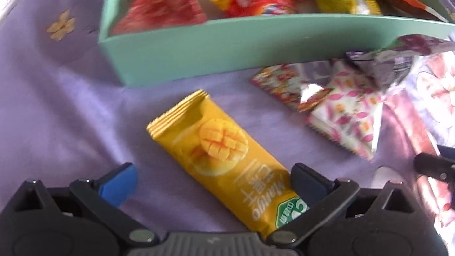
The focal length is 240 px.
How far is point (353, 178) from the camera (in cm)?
15.5
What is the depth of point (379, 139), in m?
0.17
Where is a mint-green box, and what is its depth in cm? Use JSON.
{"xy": [149, 57], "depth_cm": 15.8}
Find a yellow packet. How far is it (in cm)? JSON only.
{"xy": [197, 134], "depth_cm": 15.4}
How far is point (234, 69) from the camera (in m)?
0.19
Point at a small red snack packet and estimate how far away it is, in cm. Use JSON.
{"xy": [172, 6], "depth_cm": 15.7}
